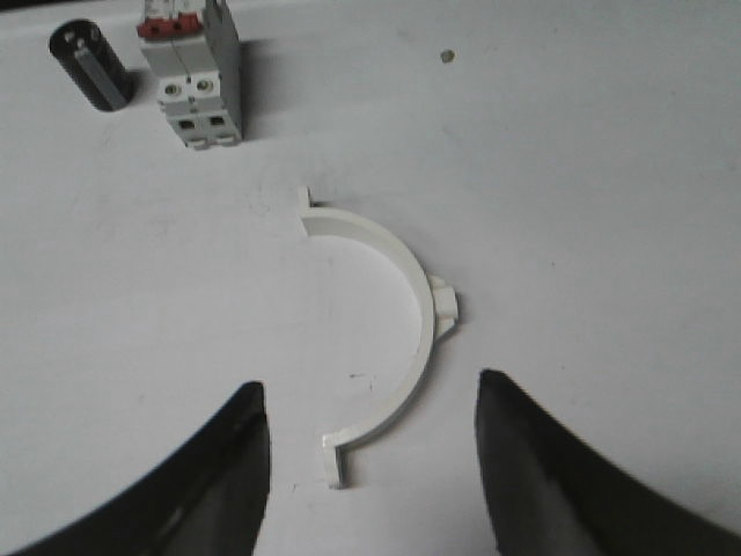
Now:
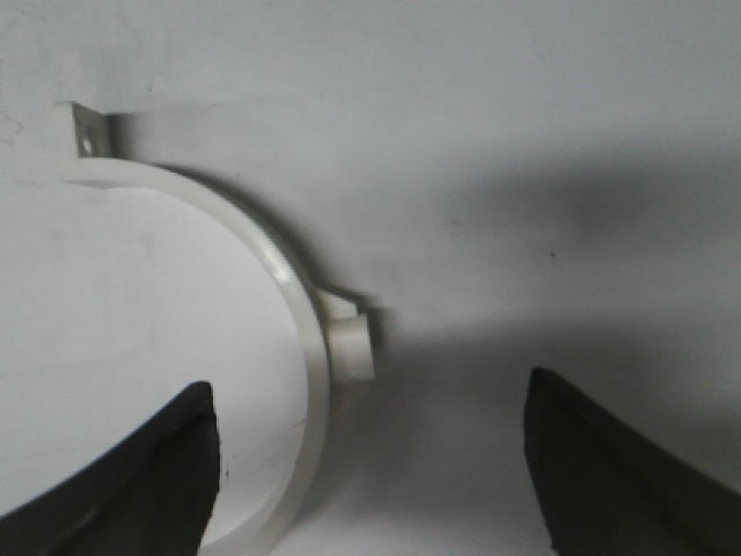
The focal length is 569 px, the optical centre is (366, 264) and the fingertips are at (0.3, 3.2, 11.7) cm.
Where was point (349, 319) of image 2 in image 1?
[444, 287]
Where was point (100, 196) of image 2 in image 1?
[307, 240]
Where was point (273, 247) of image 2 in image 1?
[406, 248]
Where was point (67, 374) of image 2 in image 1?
[281, 329]
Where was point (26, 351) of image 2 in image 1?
[259, 316]
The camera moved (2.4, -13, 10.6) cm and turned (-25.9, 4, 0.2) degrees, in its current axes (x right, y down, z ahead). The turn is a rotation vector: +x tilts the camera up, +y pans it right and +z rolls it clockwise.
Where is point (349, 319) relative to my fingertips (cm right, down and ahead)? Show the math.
In image 1: (444, 287)
Lens distortion: small
With the camera's turn undone = (444, 287) rotated by (25.9, -4, -0.2) degrees = (408, 16)
Disparity in y = 16 - 319 = -303 px
Pixels from centre = 16 - 264 = -248 px
Depth = (focal length * move down - pixels from centre * move ahead) / disparity = (569 * (-13) - (-248) * 10.6) / (-303) = (-7397 - (-2628.8)) / (-303) = -4768.2 / (-303) = 15.7 cm
Right of the camera = (x - centre x) * depth / focal length = (349 - 366) * 15.7 / 569 = -0.5 cm
Down from the camera = (y - centre y) * depth / focal length = (319 - 264) * 15.7 / 569 = 1.5 cm
Offset = (right, down, depth) - fingertips = (-0.5, 1.5, 15.7) - (0.3, 3.2, 11.7) = (-0.8, -1.7, 4.0) cm
Between the fingers? no
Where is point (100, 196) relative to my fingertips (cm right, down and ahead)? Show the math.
In image 1: (307, 240)
Lens distortion: small
With the camera's turn undone = (307, 240) rotated by (25.9, -4, -0.2) degrees = (254, -44)
Disparity in y = -44 - 196 = -240 px
Pixels from centre = -44 - 264 = -308 px
Depth = (focal length * move down - pixels from centre * move ahead) / disparity = (569 * (-13) - (-308) * 10.6) / (-240) = (-7397 - (-3264.8)) / (-240) = -4132.2 / (-240) = 17.2 cm
Right of the camera = (x - centre x) * depth / focal length = (100 - 366) * 17.2 / 569 = -8.0 cm
Down from the camera = (y - centre y) * depth / focal length = (196 - 264) * 17.2 / 569 = -2.1 cm
Offset = (right, down, depth) - fingertips = (-8.0, -2.1, 17.2) - (0.3, 3.2, 11.7) = (-8.3, -5.3, 5.5) cm
Between the fingers? no
